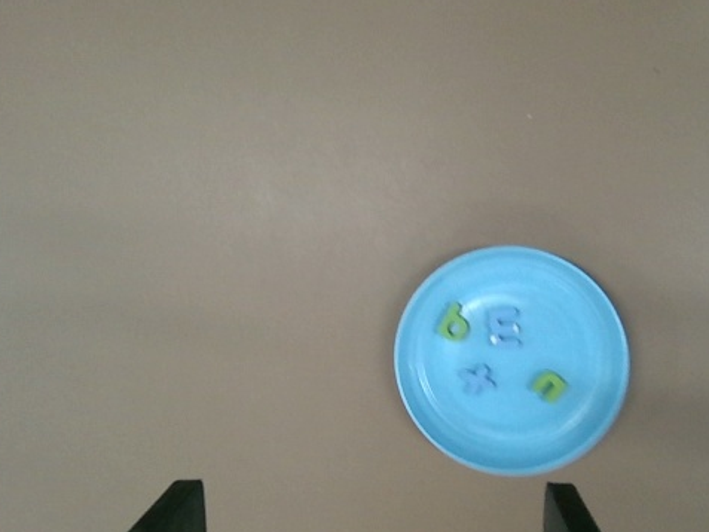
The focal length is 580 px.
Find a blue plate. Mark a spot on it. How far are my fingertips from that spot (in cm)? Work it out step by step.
Where the fingertips would meet: pixel (374, 515), depth ≈ 16.4 cm
Blue plate: pixel (513, 361), depth ≈ 51.9 cm
Ahead = object depth - fingertip depth = 51.9 - 16.4 = 35.5 cm
Right of the fingertips ≈ 10.3 cm
Down from the fingertips ≈ -0.5 cm
Straight-line distance = √(ahead² + right² + down²) = √(35.5² + 10.3² + (-0.5)²) = 37.0 cm
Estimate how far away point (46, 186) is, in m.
0.589
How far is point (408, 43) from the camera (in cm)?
51.8
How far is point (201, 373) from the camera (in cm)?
57.8
